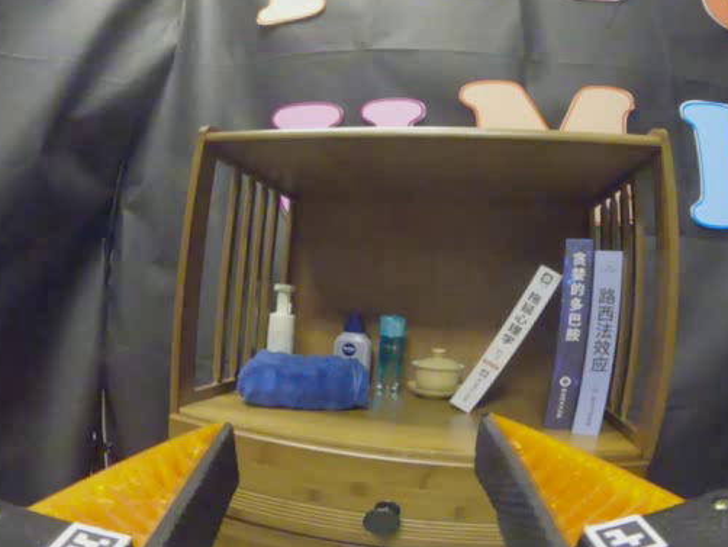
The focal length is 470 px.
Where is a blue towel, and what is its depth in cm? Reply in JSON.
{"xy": [321, 383], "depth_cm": 58.4}
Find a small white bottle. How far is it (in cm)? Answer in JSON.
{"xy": [282, 325], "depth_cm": 74.5}
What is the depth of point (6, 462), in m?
0.582
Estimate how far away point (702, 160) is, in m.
0.768
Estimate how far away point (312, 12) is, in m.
1.005
